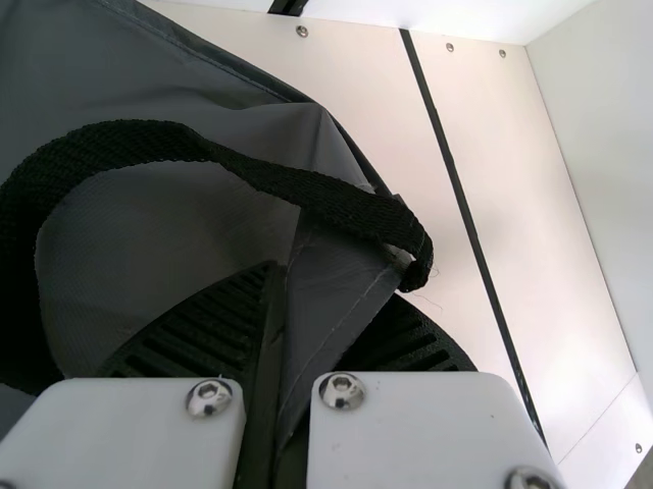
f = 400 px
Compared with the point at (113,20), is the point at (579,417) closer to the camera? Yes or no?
no

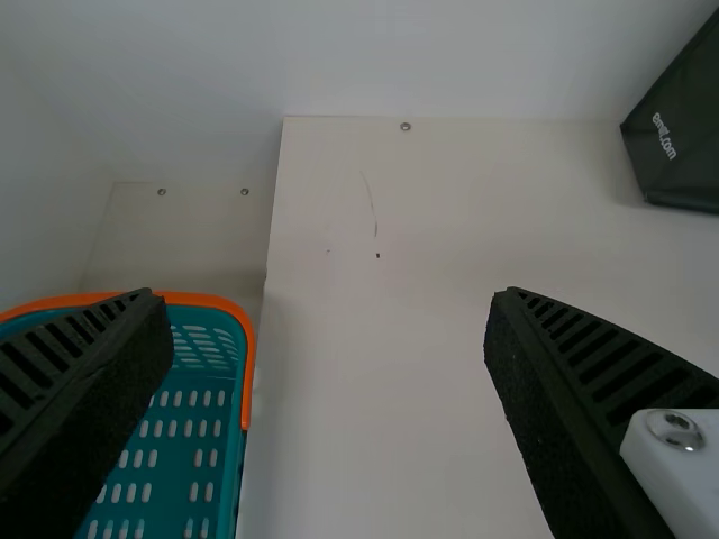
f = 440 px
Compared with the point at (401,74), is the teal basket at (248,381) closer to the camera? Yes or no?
yes

